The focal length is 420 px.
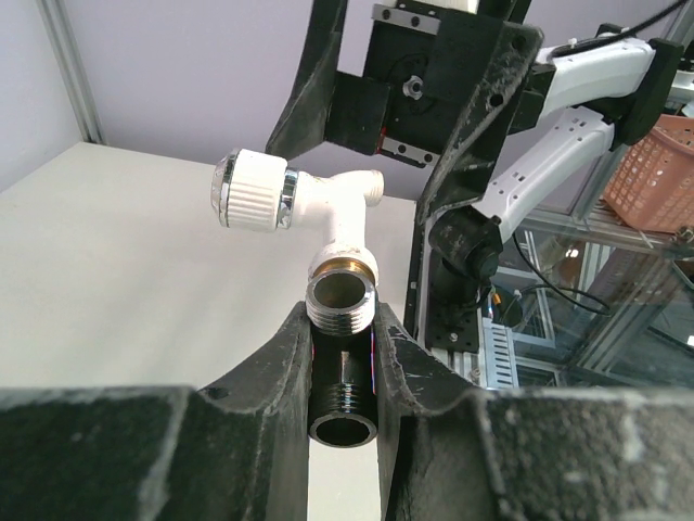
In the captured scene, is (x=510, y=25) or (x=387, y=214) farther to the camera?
(x=387, y=214)

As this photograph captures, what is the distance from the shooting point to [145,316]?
0.54 m

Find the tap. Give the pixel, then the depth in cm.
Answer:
[315,206], 19.3 cm

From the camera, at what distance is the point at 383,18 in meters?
0.27

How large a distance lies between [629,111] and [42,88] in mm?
950

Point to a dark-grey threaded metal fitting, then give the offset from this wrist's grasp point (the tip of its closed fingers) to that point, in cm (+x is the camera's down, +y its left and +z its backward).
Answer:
(343,389), offset (1.8, 0.0, 2.9)

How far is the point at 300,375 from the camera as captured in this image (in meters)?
0.10

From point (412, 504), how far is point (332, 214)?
13.3 centimetres

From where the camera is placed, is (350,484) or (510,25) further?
(350,484)

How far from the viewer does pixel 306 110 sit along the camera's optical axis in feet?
0.86

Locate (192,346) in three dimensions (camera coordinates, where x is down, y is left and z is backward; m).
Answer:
(0.105, 0.194, -0.516)

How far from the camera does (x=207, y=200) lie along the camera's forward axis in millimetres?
751

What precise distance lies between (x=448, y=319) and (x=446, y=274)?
0.06m

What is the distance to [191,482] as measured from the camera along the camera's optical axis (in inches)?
1.55

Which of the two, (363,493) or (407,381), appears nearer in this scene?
(407,381)

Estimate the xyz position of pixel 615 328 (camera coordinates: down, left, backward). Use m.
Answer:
(0.163, -0.648, -1.022)

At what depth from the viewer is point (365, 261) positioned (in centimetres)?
16.0

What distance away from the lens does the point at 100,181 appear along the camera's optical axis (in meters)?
0.76

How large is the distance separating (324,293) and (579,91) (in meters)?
0.42

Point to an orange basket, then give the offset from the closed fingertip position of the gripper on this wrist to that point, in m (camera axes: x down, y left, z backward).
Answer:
[655,173], offset (-0.174, -0.540, -0.586)
